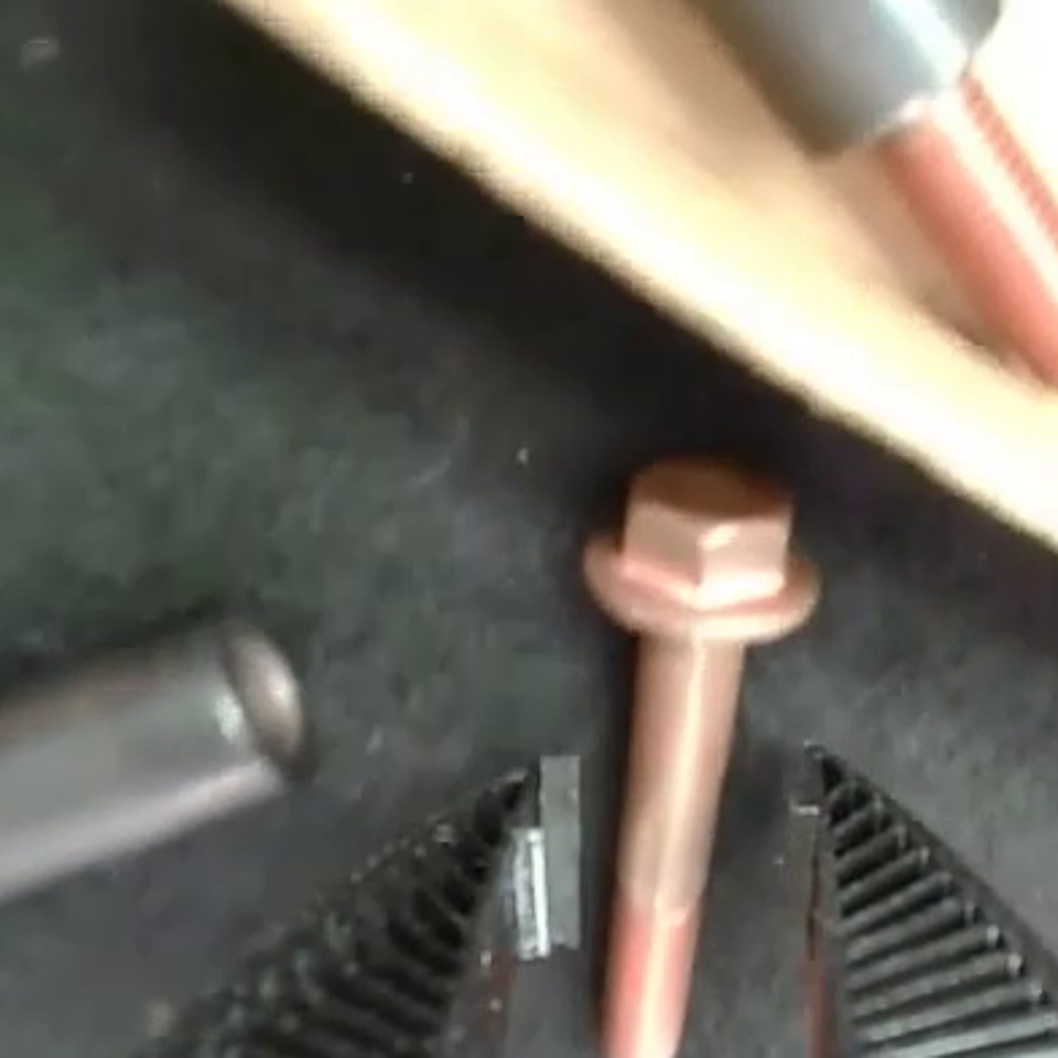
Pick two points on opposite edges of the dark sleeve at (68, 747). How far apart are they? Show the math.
Real size ~ 1.9 cm
Endpoints: (44, 681), (110, 861)
Size in pixels = sqrt((110 - 44)**2 + (861 - 681)**2) = 192 px
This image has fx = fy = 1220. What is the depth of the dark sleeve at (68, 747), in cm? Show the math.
Depth = focal length * real size / size in pixels = 1220 * 1.9 / 192 = 12.1 cm
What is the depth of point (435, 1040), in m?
0.093
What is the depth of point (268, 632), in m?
0.122
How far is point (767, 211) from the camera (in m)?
0.113
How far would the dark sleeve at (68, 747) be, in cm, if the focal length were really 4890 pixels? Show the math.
Depth = focal length * real size / size in pixels = 4890 * 1.9 / 192 = 48.4 cm
